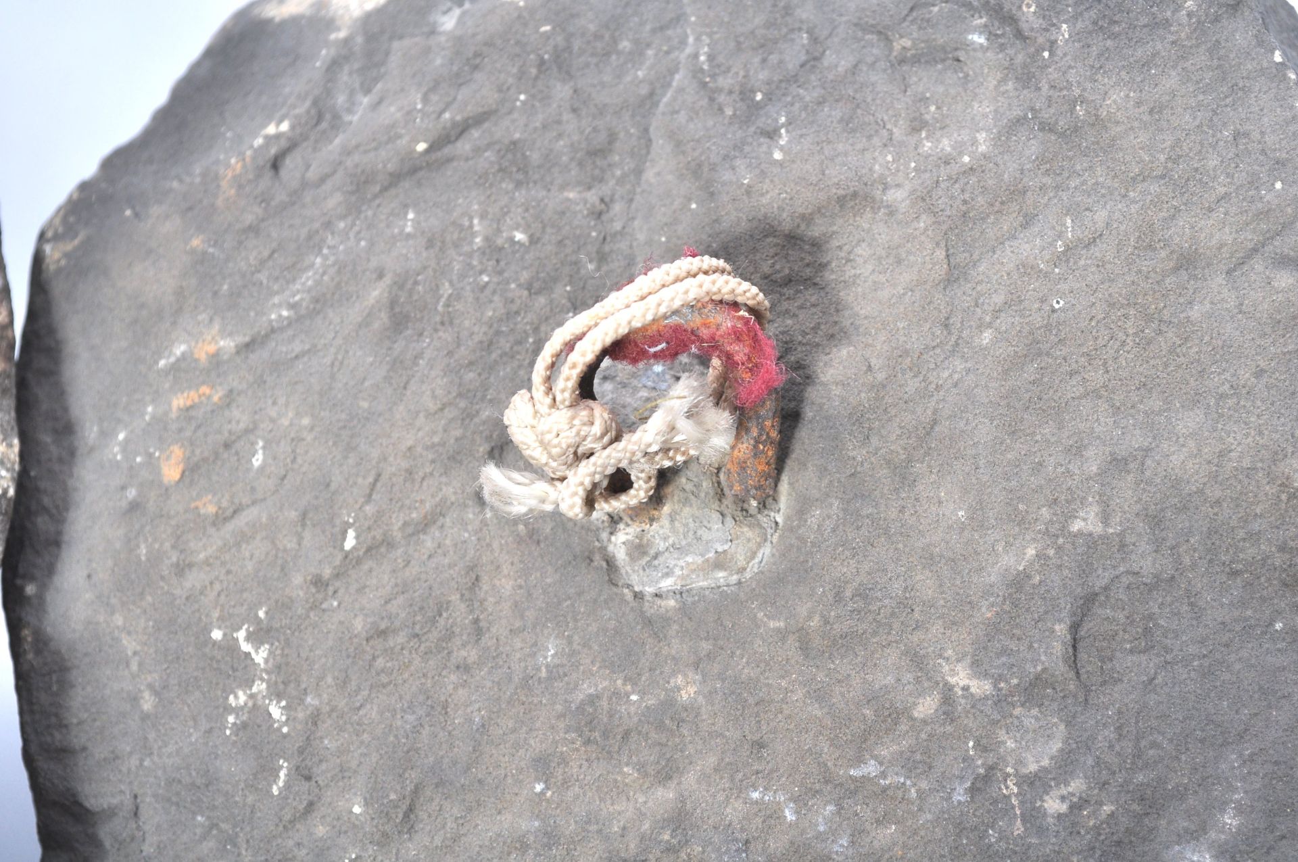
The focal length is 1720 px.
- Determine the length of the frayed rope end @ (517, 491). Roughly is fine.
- Roughly 0.03 metres.
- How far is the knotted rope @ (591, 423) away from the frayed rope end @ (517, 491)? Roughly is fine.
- Roughly 0.04 metres.
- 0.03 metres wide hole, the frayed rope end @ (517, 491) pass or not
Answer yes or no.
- Yes.
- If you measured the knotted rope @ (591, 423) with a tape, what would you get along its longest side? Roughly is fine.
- Roughly 0.11 metres.
